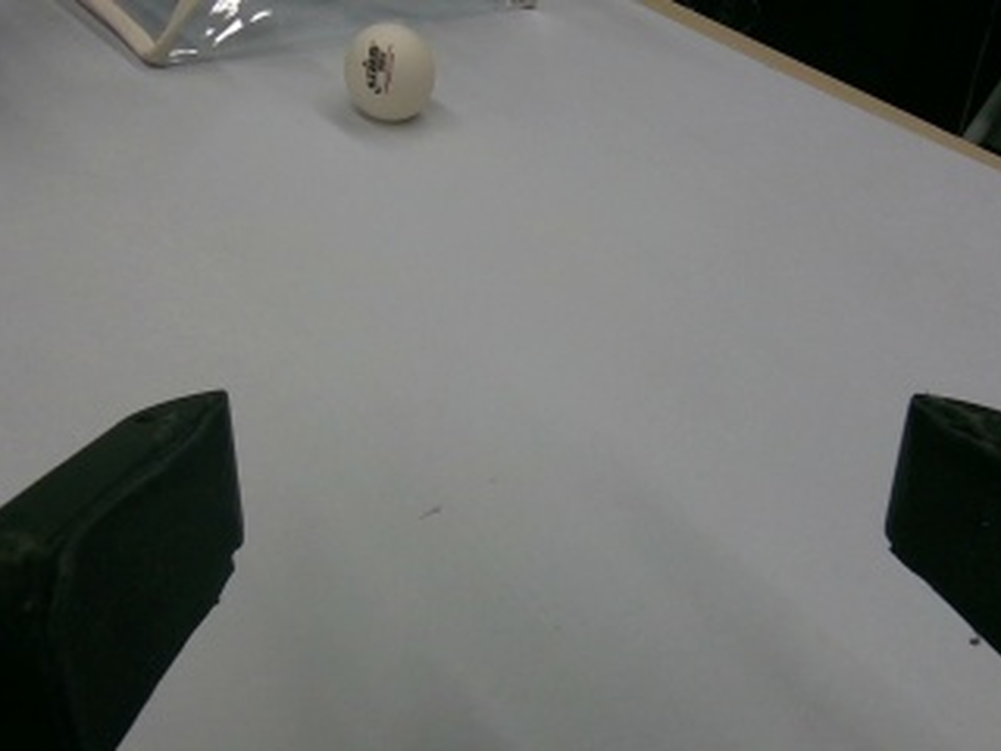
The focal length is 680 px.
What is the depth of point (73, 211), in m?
0.233
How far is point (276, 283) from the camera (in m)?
0.224
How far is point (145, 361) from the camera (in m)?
0.193
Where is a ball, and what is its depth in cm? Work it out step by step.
Location: (392, 73)
Endpoints: (345, 73), (433, 73)
Apparent size = 433 − 345 = 88 px
True size ≈ 3.7 cm
Depth = focal length × true size / apparent size = 680 × 3.7 / 88 = 28.6 cm
